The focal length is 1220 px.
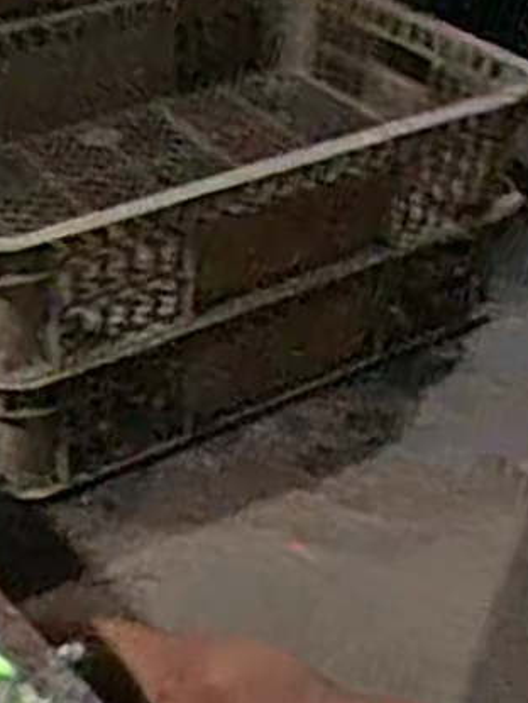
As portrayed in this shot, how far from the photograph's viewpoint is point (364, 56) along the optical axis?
1411 millimetres

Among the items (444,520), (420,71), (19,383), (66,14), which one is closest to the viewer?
(19,383)

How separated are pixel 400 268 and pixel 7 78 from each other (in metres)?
0.469

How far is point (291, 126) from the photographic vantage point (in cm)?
149.1

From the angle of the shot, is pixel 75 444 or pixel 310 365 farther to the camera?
pixel 310 365

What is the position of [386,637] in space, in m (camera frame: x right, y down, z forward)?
(0.110, 0.257, 1.109)

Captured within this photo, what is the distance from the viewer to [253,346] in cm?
115.3

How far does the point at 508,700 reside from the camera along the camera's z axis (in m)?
1.071

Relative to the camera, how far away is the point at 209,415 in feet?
3.733

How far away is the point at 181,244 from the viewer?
1042 millimetres

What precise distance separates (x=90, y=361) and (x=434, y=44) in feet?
1.854

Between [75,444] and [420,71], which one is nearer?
[75,444]

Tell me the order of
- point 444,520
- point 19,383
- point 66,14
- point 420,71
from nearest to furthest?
point 19,383
point 444,520
point 66,14
point 420,71

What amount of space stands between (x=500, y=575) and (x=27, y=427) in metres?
0.461

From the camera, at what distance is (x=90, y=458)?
108.5 cm

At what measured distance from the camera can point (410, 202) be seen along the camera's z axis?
1178 millimetres

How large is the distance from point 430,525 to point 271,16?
0.654 m

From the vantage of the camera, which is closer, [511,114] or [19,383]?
[19,383]

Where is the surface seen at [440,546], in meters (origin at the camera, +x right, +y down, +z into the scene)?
(0.160, 0.177, 1.126)

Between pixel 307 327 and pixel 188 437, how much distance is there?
0.540 ft

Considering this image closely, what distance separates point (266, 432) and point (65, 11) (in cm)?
49.0

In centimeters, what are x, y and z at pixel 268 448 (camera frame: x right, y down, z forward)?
(0.4, 9.3, 117.6)

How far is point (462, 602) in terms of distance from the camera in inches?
44.27
